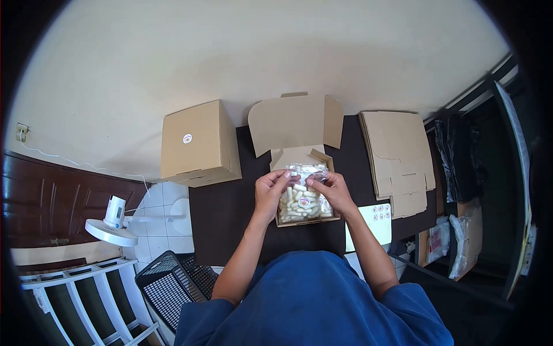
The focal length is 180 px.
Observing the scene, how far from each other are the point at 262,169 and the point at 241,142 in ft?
0.45

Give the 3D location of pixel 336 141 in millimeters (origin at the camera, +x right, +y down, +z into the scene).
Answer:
(227, -148, 587)

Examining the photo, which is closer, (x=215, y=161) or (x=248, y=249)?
(x=248, y=249)

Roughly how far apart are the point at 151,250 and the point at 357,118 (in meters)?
1.91

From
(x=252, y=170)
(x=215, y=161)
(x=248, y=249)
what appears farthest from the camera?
(x=252, y=170)

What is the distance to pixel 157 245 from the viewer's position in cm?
133.8

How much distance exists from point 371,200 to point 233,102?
0.60 meters

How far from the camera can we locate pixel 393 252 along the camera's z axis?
1.12m

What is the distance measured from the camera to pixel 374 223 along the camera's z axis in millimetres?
584

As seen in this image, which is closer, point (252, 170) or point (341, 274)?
point (341, 274)

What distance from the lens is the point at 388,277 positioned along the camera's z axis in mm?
299

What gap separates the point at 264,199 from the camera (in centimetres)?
38.8

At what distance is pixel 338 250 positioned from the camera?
1.940 feet

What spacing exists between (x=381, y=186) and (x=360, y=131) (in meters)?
0.23

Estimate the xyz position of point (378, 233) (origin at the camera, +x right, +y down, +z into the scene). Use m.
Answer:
(0.411, 0.196, 0.581)

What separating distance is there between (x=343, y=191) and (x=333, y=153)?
293mm

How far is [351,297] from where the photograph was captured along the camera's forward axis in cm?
23.5

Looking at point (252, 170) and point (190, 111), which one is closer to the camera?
point (190, 111)

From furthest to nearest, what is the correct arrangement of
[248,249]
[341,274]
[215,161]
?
[215,161] > [248,249] > [341,274]

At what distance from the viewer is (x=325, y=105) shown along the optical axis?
0.52 m

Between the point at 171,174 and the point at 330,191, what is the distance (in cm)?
42.5

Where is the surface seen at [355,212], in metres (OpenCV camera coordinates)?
(0.192, 0.067, 0.374)

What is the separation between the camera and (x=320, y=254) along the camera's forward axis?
41.8cm
